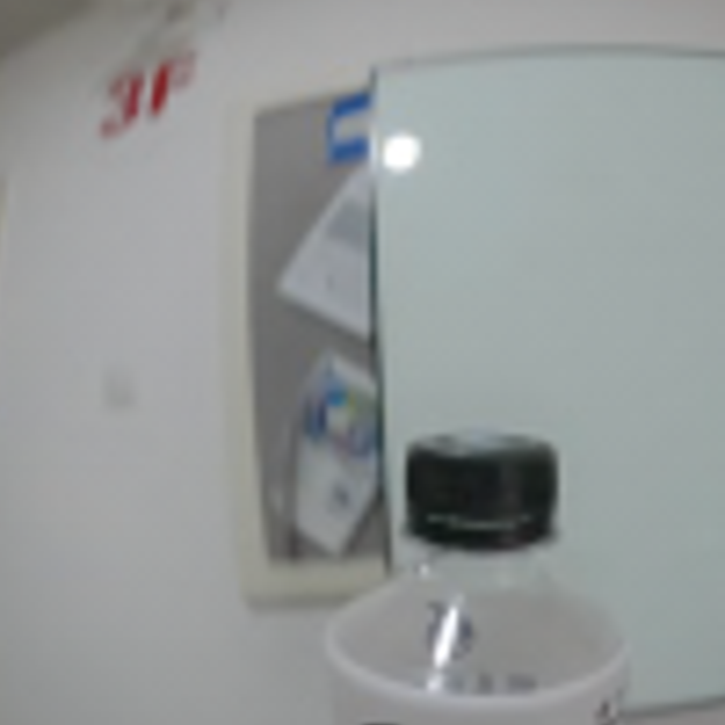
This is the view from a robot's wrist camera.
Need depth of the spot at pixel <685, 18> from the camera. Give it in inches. around 46 in
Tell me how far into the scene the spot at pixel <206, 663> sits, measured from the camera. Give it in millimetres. around 1125 mm
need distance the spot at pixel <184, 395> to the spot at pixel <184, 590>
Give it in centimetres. around 38 cm
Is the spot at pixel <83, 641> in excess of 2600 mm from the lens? no
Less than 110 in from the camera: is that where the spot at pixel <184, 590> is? yes
